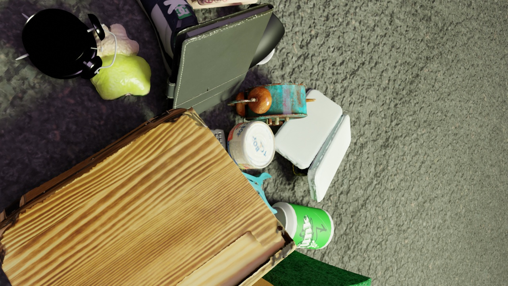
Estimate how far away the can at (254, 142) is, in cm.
65.4
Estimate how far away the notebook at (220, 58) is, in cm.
57.4
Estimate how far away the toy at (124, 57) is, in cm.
55.3
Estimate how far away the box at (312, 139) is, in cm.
77.3
